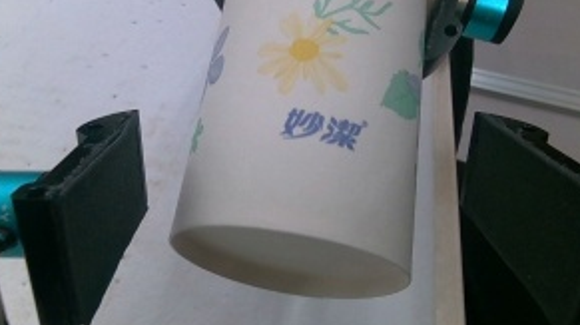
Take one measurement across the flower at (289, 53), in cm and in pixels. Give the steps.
True span: about 1.5 cm
Edge pixels: (260, 53), (337, 53)
Span in pixels = 337 - 260 = 77 px
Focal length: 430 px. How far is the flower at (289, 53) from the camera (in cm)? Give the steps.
Depth = focal length * true span / span in pixels = 430 * 1.5 / 77 = 8.4 cm
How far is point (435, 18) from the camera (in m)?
0.135
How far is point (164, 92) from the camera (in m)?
0.280
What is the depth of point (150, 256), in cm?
20.3
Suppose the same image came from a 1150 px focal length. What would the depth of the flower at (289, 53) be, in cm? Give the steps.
Depth = focal length * true span / span in pixels = 1150 * 1.5 / 77 = 22.4 cm
